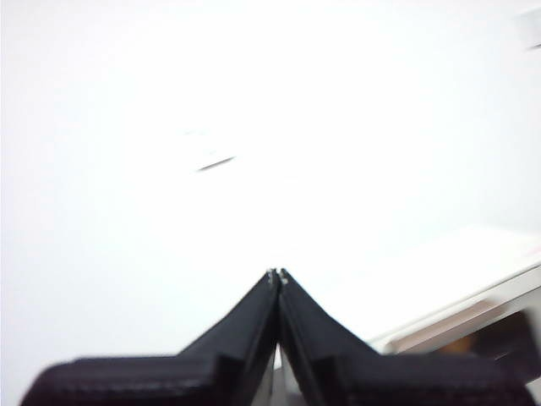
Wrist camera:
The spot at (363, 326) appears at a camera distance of 17.6 inches.
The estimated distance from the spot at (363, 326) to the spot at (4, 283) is 27.0 inches.
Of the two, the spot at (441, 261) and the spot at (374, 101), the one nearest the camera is the spot at (441, 261).
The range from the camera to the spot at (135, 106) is 30.5 inches.
